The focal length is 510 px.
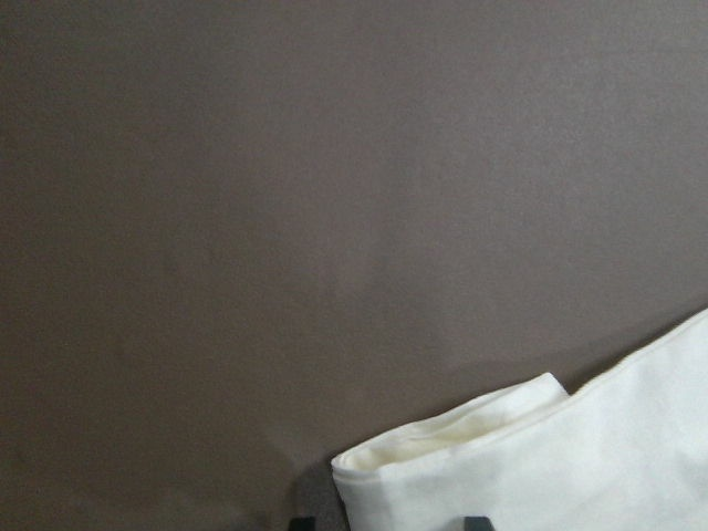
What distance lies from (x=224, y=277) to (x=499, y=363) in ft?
0.318

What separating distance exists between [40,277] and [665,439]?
0.211m

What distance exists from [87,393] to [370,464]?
8.6 centimetres

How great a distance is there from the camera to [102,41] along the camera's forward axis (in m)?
0.155

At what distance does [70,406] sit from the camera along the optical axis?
0.148 metres

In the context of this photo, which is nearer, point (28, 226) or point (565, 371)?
point (28, 226)

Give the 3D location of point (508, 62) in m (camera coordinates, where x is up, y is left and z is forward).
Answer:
(0.073, -0.054, 0.182)

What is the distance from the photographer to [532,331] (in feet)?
0.593

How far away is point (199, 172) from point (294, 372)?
6.9cm

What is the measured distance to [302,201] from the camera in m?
0.166

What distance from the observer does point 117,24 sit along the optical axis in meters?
0.156

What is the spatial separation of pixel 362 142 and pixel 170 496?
12.5cm

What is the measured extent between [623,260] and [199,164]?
154mm

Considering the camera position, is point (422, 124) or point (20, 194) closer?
point (20, 194)

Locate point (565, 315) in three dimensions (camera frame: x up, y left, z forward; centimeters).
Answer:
(-1.7, -7.6, 18.4)

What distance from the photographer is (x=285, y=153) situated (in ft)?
0.542

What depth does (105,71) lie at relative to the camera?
0.155m

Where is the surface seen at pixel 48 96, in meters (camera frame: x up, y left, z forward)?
(0.051, 0.090, 0.151)

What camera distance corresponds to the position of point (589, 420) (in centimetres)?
17.3

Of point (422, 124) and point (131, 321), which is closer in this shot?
point (131, 321)

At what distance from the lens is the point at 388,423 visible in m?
0.168
